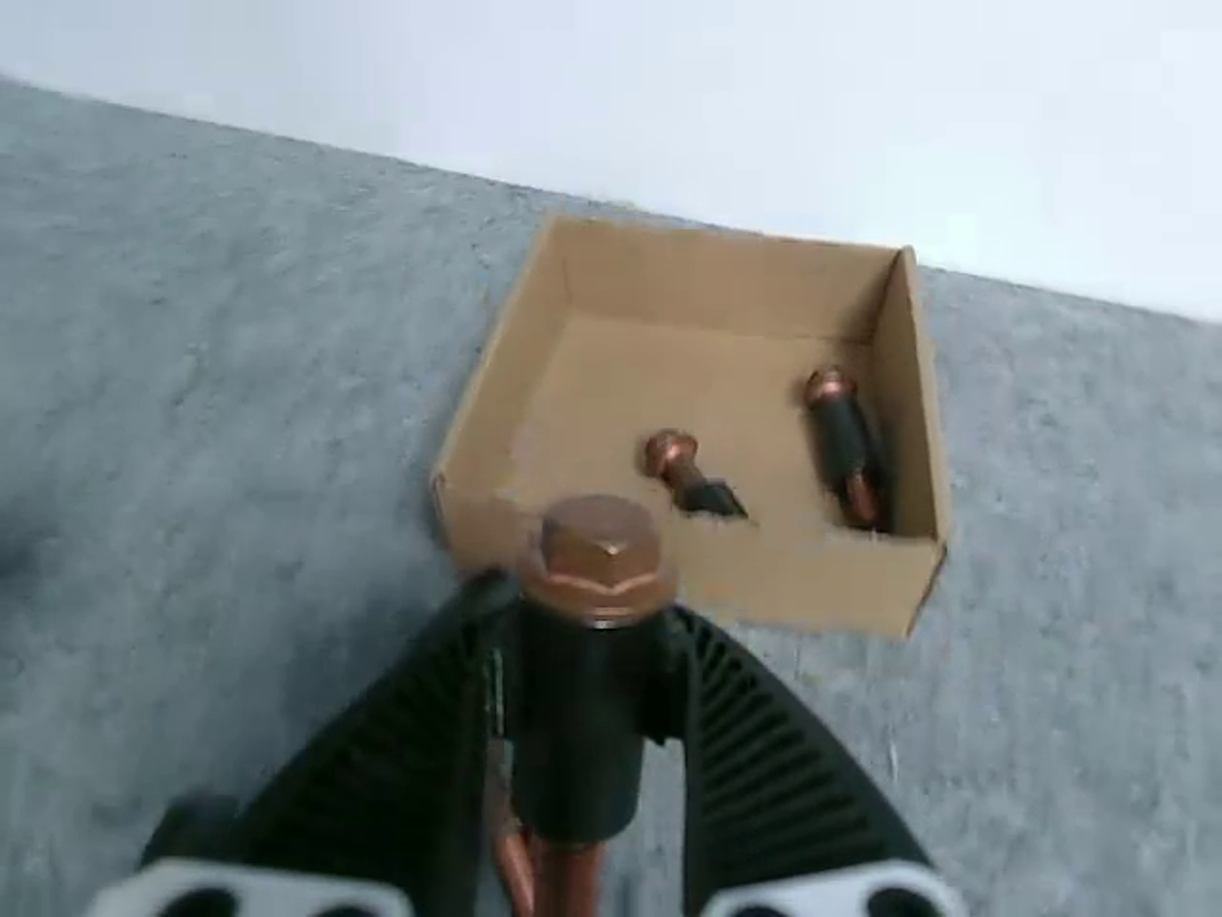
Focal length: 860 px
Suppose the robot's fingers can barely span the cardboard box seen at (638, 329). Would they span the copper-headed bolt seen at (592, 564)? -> yes
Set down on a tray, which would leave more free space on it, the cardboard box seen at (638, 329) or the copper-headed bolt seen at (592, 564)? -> the copper-headed bolt
